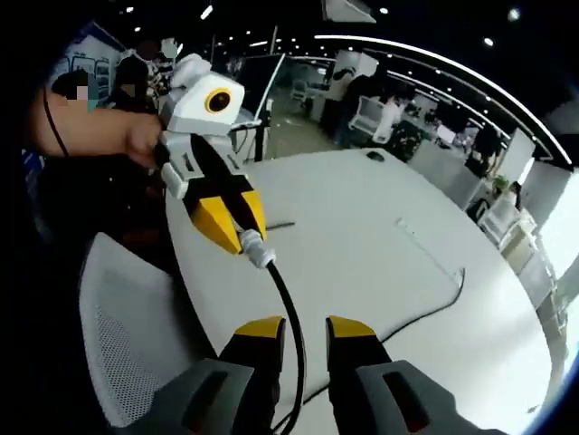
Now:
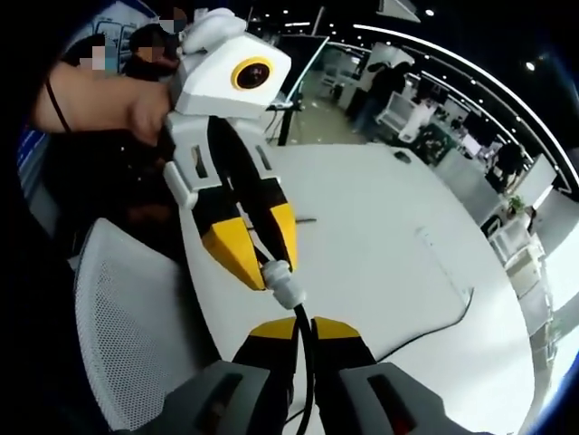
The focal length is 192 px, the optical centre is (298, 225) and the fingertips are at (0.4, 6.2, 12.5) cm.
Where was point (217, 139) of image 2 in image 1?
[198, 148]
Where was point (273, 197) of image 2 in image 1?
[243, 187]
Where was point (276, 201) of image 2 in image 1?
[245, 189]
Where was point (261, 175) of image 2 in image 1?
[232, 172]
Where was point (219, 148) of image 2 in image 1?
[200, 154]
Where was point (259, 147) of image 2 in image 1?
[229, 155]
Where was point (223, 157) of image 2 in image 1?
[203, 161]
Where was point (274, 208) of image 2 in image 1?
[244, 193]
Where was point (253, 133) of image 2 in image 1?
[224, 146]
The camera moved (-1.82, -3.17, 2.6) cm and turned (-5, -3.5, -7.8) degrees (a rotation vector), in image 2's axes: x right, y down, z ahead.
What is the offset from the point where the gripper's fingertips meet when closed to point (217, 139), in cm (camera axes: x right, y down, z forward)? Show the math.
In image 1: (198, 148)
Lens distortion: too large to triangulate
Depth by eye ≈ 14.0 cm
Right of the camera ≈ -6.8 cm
Down from the camera ≈ -7.3 cm
From the fingertips = (right, down, depth) − fingertips = (-6.8, -7.3, 14.0) − (0.4, 6.2, 12.5) = (-7.2, -13.5, 1.5) cm
Between the fingers? no
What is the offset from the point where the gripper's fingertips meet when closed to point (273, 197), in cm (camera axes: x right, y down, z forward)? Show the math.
In image 1: (243, 187)
Lens distortion: small
Corrected for the turn = (243, 187) rotated by (5, 3.5, 7.8) degrees = (261, 164)
Shift in y = 164 − 197 = -33 px
Pixels from centre = 164 − 225 = -61 px
Depth = (focal length × move down − pixels from centre × move ahead) / shift = (192 × (-3.17) − (-61) × 2.6) / (-33) = (-608.64 − (-158.6)) / (-33) = -450.04 / (-33) = 13.6 cm
Right of the camera = (x − centre x) × depth / focal length = (273 − 298) × 13.6 / 192 = -1.8 cm
Down from the camera = (y − centre y) × depth / focal length = (197 − 225) × 13.6 / 192 = -2.0 cm
From the fingertips = (right, down, depth) − fingertips = (-1.8, -2.0, 13.6) − (0.4, 6.2, 12.5) = (-2.2, -8.2, 1.1) cm
Between the fingers? no
